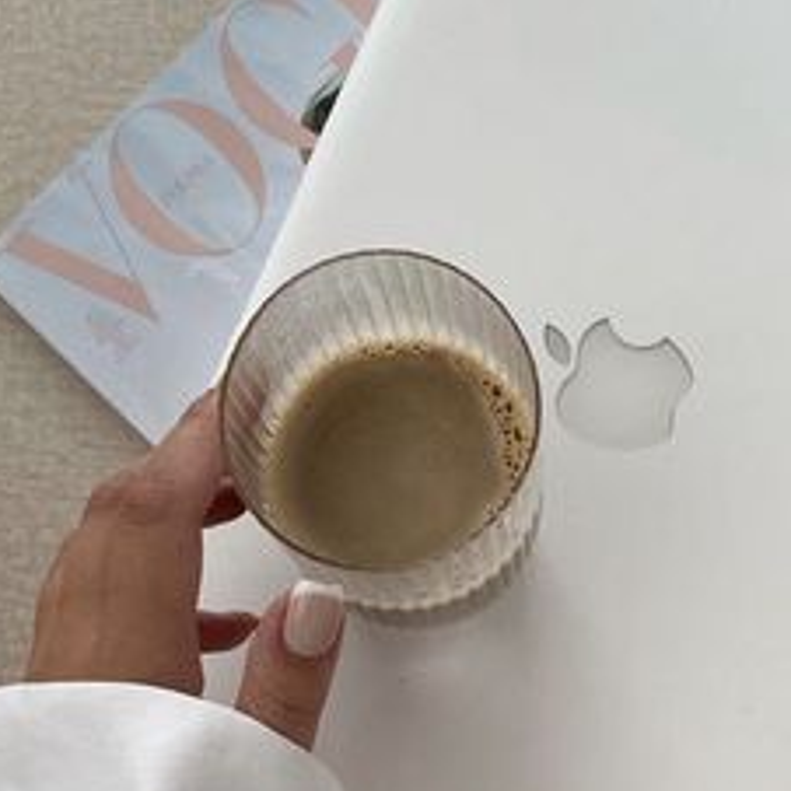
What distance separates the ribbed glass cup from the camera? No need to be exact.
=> Approximately 77 cm
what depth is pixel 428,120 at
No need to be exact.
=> Approximately 81 cm
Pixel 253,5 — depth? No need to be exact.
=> Approximately 89 cm
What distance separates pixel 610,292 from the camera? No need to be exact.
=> Approximately 80 cm
